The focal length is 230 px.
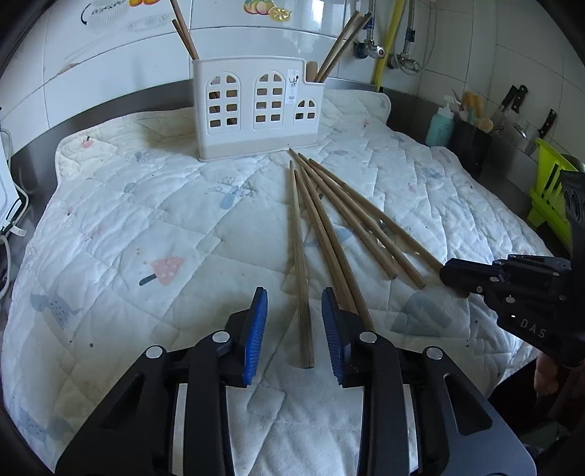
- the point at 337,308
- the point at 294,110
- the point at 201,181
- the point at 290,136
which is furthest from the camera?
the point at 290,136

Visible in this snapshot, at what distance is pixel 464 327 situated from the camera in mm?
123

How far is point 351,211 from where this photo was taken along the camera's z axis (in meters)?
0.22

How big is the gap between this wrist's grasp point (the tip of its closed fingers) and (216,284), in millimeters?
53

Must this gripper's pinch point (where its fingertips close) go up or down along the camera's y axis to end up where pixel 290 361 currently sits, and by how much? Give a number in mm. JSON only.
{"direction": "down", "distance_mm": 33}

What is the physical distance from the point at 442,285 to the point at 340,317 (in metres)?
0.12

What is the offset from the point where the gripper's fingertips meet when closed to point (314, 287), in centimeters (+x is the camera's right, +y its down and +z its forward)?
(1.4, -0.1, 1.8)

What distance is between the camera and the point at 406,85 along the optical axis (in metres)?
0.50

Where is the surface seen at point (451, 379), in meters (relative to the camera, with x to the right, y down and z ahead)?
(0.051, 0.046, 0.048)

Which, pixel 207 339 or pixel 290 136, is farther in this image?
pixel 290 136

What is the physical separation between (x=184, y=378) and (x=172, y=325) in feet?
0.21

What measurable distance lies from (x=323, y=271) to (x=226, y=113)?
23.0cm

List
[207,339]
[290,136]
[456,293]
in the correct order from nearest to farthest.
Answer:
[207,339] < [456,293] < [290,136]

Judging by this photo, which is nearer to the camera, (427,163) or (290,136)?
(290,136)

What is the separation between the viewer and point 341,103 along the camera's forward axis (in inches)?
17.40

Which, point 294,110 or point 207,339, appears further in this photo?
point 294,110

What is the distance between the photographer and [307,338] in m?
0.12

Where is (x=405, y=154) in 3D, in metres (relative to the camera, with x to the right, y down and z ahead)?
(0.209, -0.155, 0.370)

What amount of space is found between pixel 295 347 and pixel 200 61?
29.8 centimetres

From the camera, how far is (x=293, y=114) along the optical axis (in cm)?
29.2

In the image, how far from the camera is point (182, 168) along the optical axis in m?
0.26

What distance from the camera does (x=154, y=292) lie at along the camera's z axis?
130 millimetres

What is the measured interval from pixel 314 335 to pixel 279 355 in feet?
0.08

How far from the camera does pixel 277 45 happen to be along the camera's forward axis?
0.33 m

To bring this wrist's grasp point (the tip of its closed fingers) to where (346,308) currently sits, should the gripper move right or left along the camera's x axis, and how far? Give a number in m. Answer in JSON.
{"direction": "right", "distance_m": 0.033}

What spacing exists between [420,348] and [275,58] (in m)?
0.33

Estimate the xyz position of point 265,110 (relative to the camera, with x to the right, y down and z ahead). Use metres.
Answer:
(-0.039, -0.169, 0.268)
